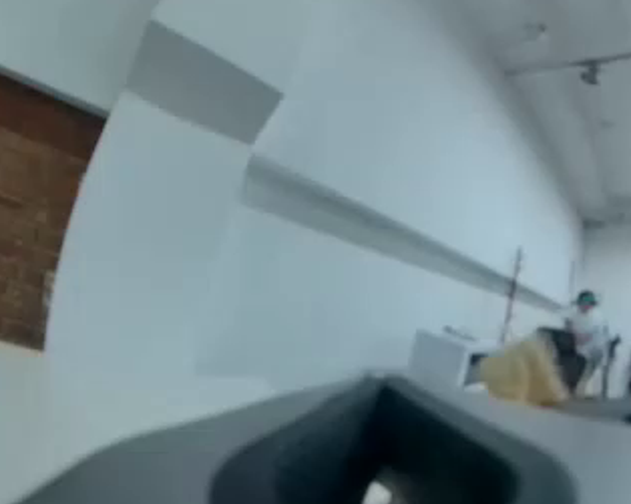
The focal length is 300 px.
Need the camera-distance difference: the spot at pixel (549, 270) minus the spot at pixel (324, 306). Tell me briefly. Looks like 1.45 m.
Distance of the spot at pixel (453, 270) from the lens? Tell me briefly. Around 1.88 m.
Tell me which of the spot at pixel (617, 117) and the spot at pixel (232, 85) sits nearer to the lens. Tell me briefly. The spot at pixel (232, 85).
Let me know the depth of the spot at pixel (348, 103). Tell me briefly. Around 1.10 m.
how far apart the spot at pixel (587, 145) and the spot at pixel (348, 103)
Tell me briefly. Roughly 2.98 m in a straight line.
What depth would a depth sensor at the camera report for the spot at pixel (587, 145)? Answer in a sentence. Its depth is about 2.25 m.
